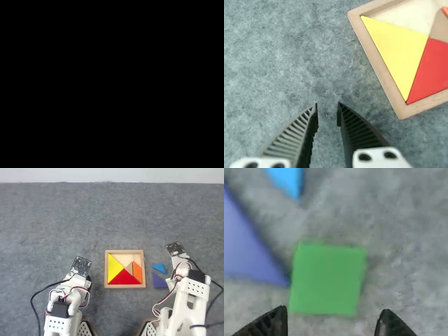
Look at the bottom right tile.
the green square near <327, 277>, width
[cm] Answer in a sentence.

To grasp the green square near <327, 277>, the gripper must open about 3.5 cm.

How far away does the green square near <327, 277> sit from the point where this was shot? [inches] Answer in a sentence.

From the lens, the green square near <327, 277> is about 5.6 in away.

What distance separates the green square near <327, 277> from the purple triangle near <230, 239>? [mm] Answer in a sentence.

The distance of the green square near <327, 277> from the purple triangle near <230, 239> is about 50 mm.

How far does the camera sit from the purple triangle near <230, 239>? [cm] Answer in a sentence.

The range from the camera to the purple triangle near <230, 239> is 13.5 cm.

